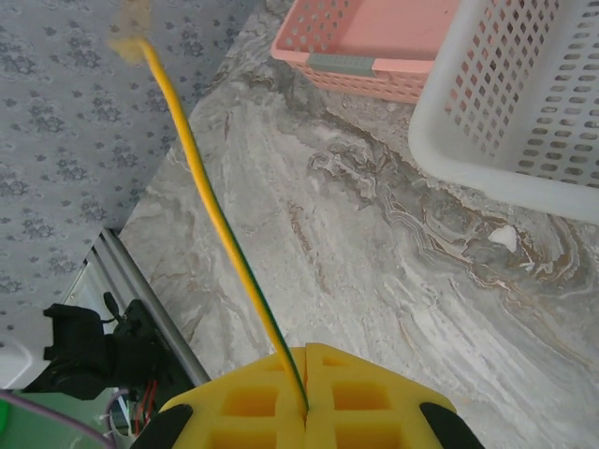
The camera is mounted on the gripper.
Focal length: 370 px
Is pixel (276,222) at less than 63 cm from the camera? yes
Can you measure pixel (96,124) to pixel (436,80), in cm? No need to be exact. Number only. 56
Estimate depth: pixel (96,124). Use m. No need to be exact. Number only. 0.60
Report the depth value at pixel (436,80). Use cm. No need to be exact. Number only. 24
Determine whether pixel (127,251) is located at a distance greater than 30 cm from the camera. yes
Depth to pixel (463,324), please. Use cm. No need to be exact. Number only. 28
